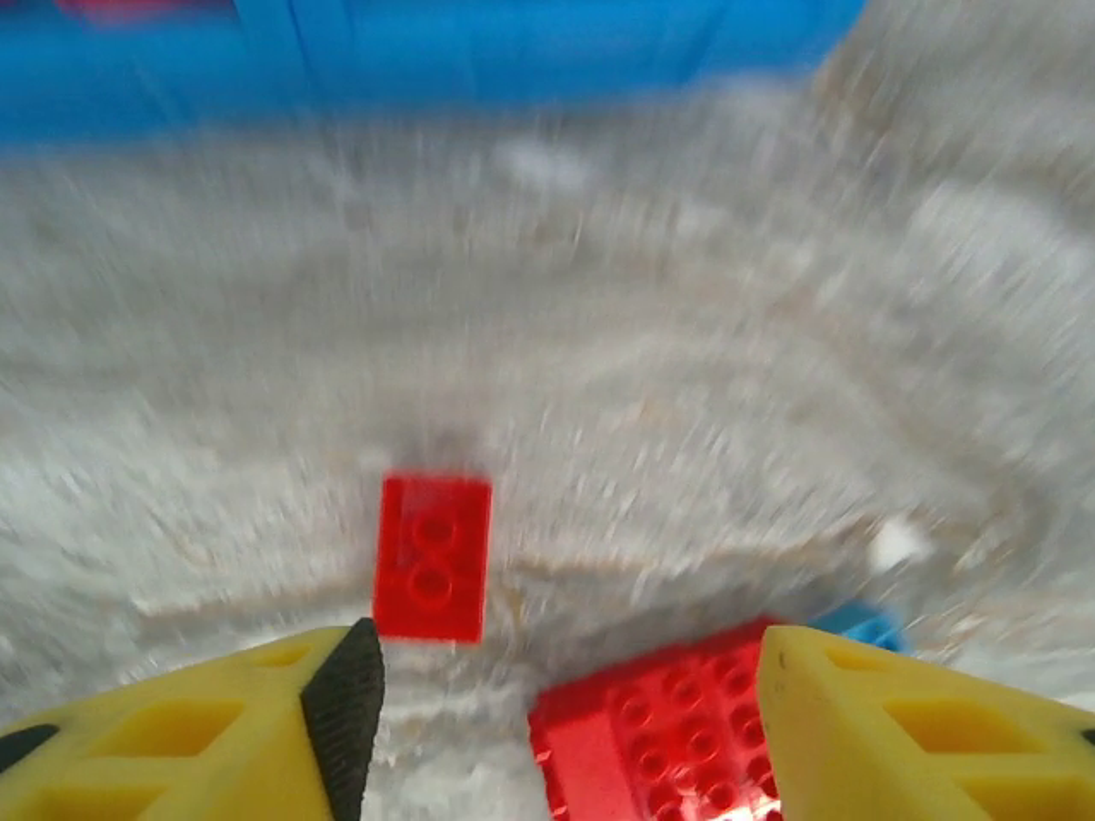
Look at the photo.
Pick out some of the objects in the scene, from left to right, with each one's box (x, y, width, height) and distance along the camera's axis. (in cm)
- blue plastic bin: [0, 0, 864, 145], 16.7 cm
- blue toy brick: [293, 0, 571, 109], 17.4 cm
- red toy brick: [373, 474, 118, 169], 19.3 cm
- red toy brick: [529, 617, 253, 204], 19.7 cm

